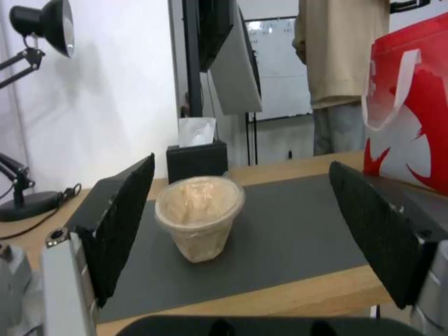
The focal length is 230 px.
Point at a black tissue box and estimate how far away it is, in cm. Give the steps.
Location: (206, 160)
Opposite edges: (167, 165), (227, 158)
Size in pixels = sqrt((227 - 167)^2 + (165 - 158)^2) = 60 px
Actual size ≈ 19.9 cm
Depth = focal length * actual size / size in pixels = 230 * 19.9 / 60 = 76.3 cm
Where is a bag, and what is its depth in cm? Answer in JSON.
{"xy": [405, 108], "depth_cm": 51.0}
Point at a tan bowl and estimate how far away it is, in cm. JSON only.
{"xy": [196, 208], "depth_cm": 47.0}
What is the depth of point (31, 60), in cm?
63.1
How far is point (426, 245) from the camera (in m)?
0.070
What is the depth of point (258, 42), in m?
2.913
